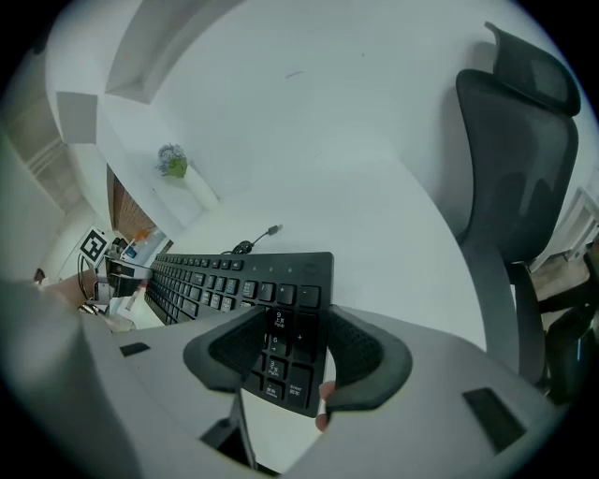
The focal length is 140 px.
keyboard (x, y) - (234, 281)
